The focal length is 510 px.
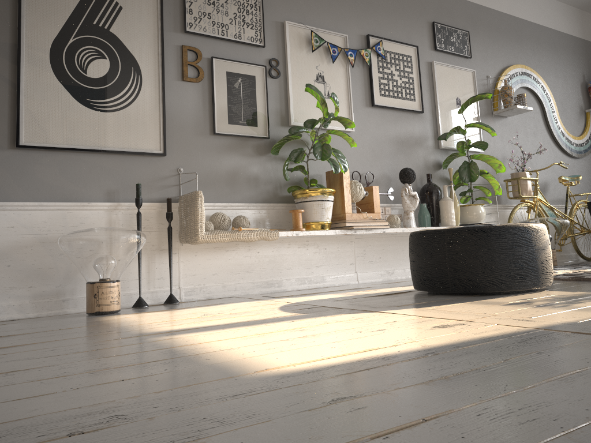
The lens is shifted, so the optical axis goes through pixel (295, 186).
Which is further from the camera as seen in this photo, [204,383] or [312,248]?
[312,248]

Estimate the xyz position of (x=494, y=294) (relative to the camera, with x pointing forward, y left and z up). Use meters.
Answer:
(2.51, -0.98, -0.53)

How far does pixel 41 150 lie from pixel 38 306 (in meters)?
0.83

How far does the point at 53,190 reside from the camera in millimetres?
2787

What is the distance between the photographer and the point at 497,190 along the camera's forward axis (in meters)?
4.30

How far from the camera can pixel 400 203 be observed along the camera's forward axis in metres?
4.18

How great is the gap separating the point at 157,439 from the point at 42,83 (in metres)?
2.55

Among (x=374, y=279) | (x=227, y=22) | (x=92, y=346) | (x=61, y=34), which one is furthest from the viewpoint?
(x=374, y=279)

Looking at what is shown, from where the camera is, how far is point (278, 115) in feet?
12.0

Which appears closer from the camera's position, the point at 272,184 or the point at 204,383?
the point at 204,383

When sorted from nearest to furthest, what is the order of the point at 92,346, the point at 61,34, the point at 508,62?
the point at 92,346, the point at 61,34, the point at 508,62

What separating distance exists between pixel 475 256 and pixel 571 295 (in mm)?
437

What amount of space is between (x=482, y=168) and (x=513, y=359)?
12.9 ft

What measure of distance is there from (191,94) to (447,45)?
2.63 metres

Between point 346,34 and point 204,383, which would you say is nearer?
point 204,383

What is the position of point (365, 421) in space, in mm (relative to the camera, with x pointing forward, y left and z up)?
(771, -106, -356)

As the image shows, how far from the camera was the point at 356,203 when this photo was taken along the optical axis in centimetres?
384

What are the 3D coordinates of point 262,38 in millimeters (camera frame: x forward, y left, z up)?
(3637, 232, 1052)

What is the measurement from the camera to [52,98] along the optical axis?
282 cm

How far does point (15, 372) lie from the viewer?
129cm

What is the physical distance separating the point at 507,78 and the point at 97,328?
460 centimetres

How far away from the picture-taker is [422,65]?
4.55m

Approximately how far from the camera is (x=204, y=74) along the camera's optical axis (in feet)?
11.0
